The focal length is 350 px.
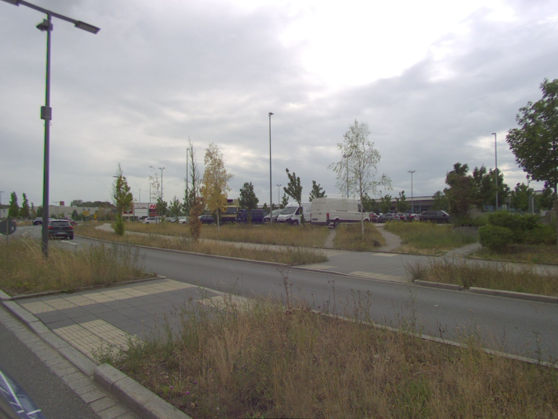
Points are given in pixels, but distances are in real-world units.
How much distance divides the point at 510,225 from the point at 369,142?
305 inches

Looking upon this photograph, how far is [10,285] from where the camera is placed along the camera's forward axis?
709 centimetres

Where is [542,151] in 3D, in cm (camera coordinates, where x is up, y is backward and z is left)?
(207, -1277, -974)

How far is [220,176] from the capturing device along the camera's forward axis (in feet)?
92.7

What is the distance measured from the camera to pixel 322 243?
779 inches

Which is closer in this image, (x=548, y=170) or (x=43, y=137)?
(x=43, y=137)

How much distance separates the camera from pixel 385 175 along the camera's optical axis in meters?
18.0

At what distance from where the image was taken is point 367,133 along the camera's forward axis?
19434mm

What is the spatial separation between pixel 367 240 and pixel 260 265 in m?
7.92

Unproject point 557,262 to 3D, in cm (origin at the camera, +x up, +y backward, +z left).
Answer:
(-170, -1143, -921)

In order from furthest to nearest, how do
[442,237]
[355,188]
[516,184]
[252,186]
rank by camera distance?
1. [516,184]
2. [252,186]
3. [355,188]
4. [442,237]

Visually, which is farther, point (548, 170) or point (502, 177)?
point (502, 177)

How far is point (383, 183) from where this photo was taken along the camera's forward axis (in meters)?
18.1

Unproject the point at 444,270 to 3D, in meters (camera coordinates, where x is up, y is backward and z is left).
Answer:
(-1.54, -9.05, -4.32)

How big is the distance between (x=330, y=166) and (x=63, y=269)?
1469 centimetres

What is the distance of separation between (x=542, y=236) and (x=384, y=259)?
26.7 ft

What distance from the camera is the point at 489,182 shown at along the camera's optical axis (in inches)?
1417

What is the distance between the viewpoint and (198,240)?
1745cm

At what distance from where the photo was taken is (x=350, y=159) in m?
19.5

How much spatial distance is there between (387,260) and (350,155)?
332 inches

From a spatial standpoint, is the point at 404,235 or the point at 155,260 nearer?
the point at 155,260

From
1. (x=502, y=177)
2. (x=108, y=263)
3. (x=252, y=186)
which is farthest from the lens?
(x=502, y=177)

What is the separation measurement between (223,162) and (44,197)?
63.2ft
